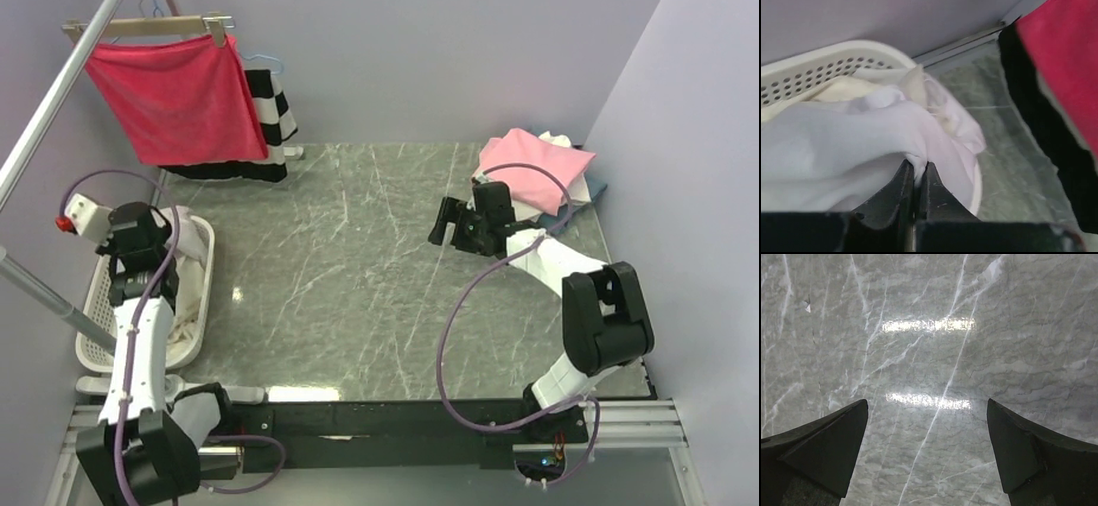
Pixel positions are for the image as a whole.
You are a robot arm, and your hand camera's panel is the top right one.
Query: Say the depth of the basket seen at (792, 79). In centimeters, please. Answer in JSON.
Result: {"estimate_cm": 27}
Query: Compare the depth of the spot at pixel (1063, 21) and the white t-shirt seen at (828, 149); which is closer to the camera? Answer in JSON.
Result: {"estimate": "white t-shirt seen at (828, 149)"}
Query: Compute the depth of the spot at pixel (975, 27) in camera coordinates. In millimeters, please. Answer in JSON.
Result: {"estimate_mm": 498}
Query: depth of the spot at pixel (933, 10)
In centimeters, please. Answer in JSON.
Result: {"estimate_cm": 35}
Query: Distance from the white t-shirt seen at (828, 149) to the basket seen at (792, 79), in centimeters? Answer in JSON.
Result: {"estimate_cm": 15}
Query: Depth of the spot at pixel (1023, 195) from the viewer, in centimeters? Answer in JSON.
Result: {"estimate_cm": 44}
